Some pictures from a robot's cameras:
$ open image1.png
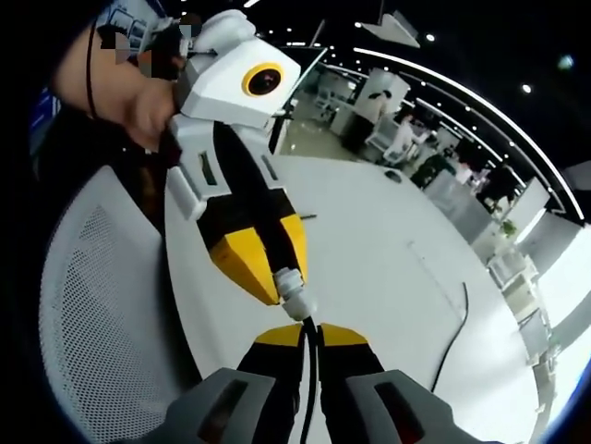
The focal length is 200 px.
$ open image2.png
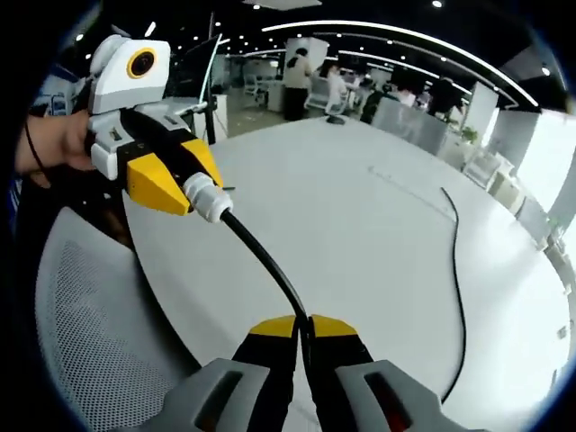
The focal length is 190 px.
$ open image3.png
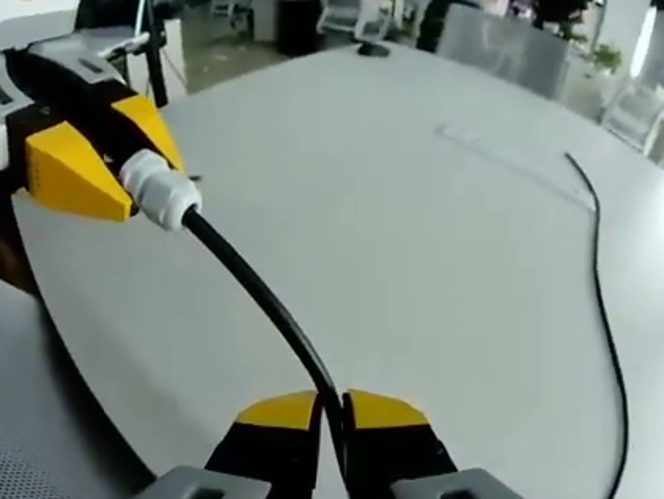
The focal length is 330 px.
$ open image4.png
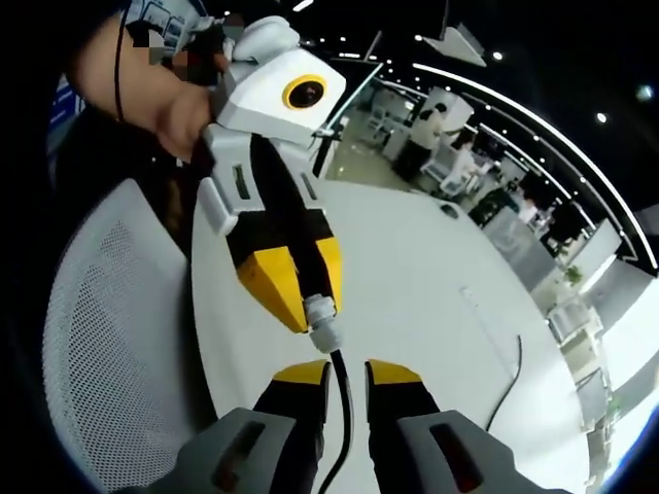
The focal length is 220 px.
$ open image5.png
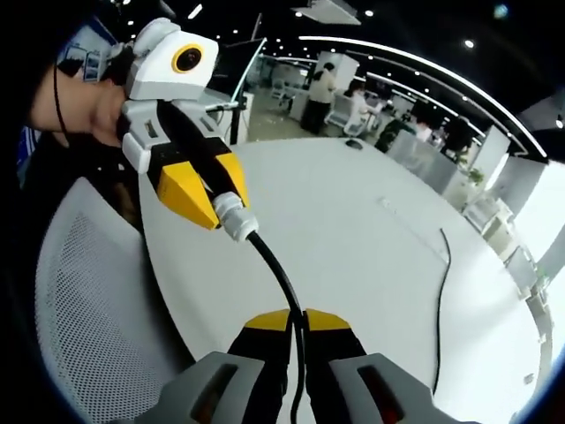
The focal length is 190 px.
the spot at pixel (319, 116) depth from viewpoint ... 308.8 centimeters
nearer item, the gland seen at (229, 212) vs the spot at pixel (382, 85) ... the gland seen at (229, 212)
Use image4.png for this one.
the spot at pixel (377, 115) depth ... 402.2 centimeters
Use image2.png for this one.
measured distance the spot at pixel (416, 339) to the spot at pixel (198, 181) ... 30.5 centimeters
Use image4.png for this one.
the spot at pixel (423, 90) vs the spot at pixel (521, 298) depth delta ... 306.0 centimeters
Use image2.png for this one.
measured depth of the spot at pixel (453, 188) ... 54.4 centimeters
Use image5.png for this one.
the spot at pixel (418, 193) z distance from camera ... 68.6 centimeters
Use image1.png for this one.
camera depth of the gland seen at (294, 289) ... 11.0 centimeters
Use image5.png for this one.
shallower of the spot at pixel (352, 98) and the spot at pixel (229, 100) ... the spot at pixel (229, 100)
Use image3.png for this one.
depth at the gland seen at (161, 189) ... 9.5 centimeters
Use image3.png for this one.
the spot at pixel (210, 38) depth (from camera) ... 361.6 centimeters
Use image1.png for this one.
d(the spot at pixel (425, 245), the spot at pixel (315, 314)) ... 48.2 centimeters
